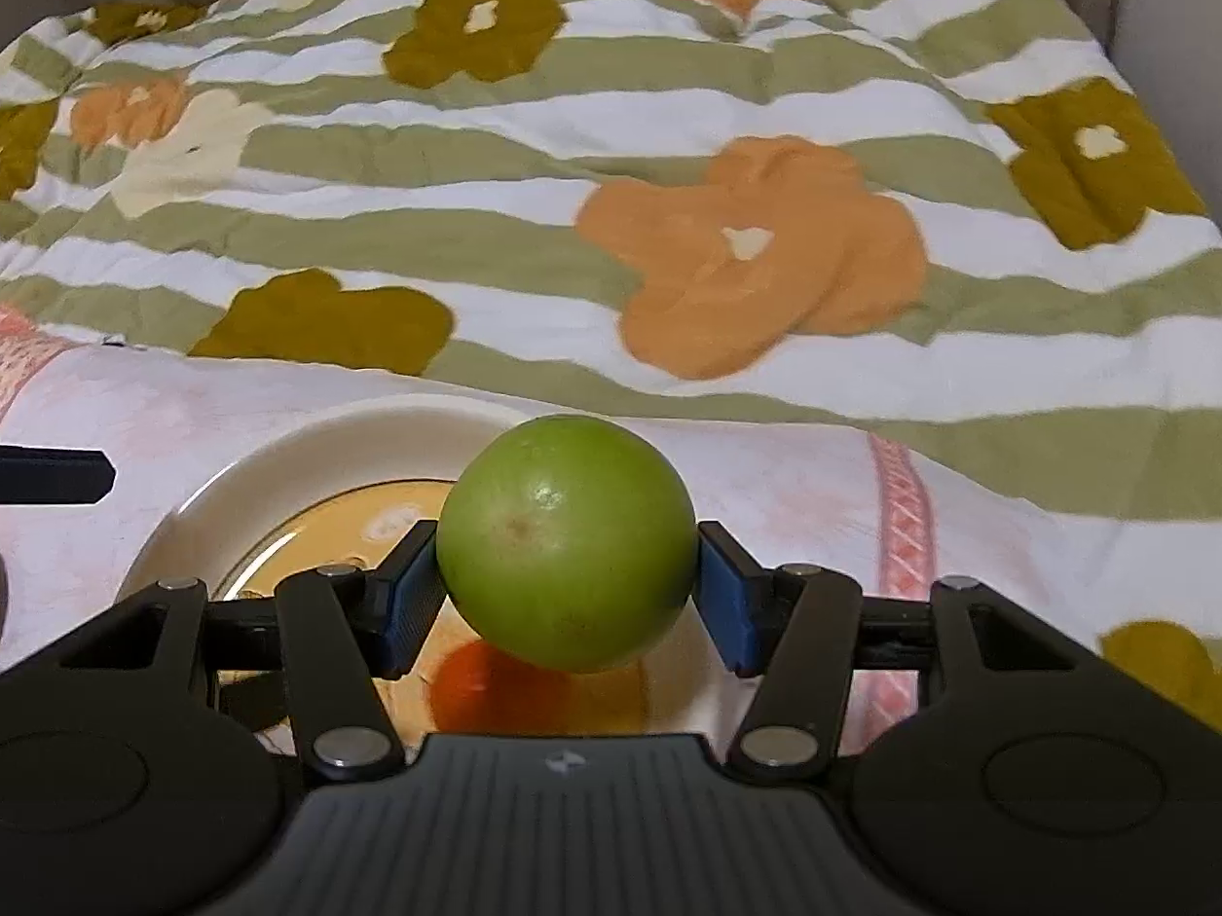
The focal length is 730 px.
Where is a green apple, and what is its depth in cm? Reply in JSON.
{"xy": [565, 531], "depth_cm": 11.3}
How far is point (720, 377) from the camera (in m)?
0.502
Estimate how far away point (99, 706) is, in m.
0.054
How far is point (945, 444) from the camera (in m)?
0.426
